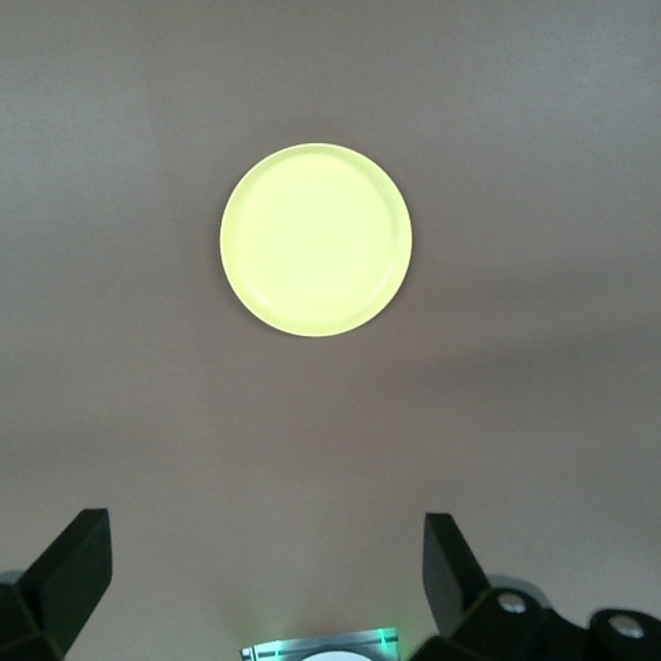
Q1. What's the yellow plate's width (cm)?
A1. Around 18.6 cm.

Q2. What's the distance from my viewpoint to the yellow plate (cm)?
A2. Around 52.4 cm.

